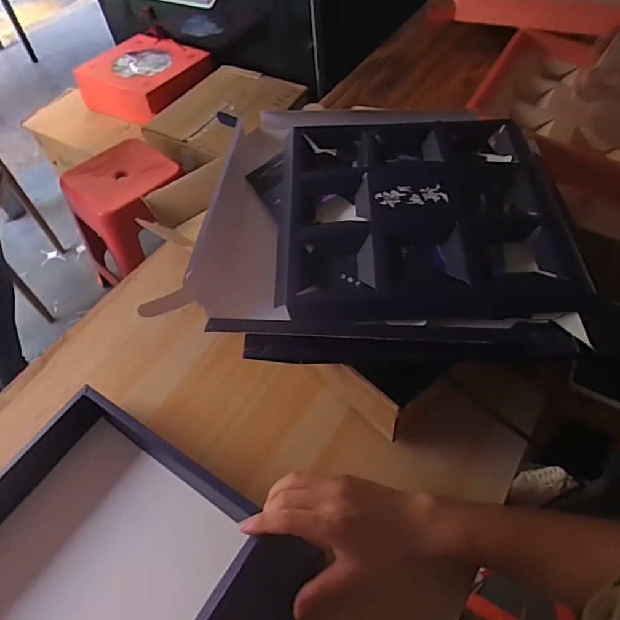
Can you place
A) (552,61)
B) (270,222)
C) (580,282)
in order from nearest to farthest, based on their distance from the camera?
(580,282), (270,222), (552,61)

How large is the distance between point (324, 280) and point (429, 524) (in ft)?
0.925

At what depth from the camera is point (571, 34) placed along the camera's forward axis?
931 millimetres

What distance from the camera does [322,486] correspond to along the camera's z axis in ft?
1.464

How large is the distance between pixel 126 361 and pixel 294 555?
0.355 m

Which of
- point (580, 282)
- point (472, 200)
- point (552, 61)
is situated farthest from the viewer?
point (552, 61)

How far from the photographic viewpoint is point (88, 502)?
1.874 feet

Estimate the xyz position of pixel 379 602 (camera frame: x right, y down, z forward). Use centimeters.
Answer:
(6.2, 25.9, 41.6)

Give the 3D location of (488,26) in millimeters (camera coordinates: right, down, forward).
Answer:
(432, -684, 1133)

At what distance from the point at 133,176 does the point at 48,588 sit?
1.204m

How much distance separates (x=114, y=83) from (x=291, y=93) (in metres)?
0.738

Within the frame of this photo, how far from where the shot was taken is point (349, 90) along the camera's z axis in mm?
1062

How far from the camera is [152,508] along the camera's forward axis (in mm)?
567

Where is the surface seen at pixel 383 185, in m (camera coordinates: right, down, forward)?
(0.093, -0.158, 0.594)

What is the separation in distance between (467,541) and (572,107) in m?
0.688

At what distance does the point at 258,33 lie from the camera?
2229mm

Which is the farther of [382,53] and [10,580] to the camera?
[382,53]

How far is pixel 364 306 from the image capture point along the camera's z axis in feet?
1.725

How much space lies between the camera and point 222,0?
2.383m

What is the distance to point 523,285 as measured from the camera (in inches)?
20.20

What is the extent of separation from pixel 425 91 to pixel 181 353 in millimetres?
787

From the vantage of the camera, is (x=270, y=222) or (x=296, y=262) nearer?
(x=296, y=262)

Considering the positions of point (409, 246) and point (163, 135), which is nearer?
point (409, 246)
